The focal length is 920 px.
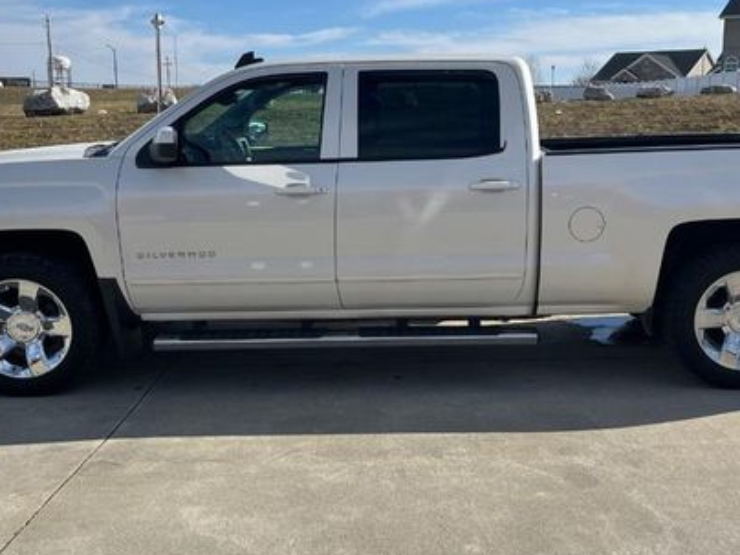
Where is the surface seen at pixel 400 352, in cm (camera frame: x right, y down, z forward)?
(21, 51, 632)

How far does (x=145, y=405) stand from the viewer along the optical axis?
5.32 metres

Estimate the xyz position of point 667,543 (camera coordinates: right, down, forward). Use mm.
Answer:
(1151, 1027, 3528)

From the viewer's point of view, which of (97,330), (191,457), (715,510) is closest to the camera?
(715,510)

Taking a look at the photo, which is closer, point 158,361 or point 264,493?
point 264,493

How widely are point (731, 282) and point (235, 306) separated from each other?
9.36ft

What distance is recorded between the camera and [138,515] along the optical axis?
392 cm

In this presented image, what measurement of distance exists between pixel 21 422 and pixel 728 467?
12.0 feet

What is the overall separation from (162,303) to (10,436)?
106 cm

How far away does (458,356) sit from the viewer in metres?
6.22

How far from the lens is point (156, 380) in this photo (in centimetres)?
583

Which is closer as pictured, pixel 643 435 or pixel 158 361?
pixel 643 435

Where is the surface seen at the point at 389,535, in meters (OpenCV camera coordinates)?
(0.08, 1.02, 3.67)

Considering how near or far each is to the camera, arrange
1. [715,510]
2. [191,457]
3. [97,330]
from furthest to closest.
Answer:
[97,330], [191,457], [715,510]

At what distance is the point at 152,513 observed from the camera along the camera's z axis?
3.94 metres

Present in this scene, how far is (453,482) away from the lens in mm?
4137

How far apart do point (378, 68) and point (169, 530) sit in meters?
2.82

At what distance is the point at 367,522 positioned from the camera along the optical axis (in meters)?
3.79

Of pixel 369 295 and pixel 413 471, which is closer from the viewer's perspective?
pixel 413 471

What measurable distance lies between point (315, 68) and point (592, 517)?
2.95 meters

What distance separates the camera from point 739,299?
518 cm

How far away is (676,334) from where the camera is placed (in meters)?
5.22

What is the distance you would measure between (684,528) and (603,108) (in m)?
24.7
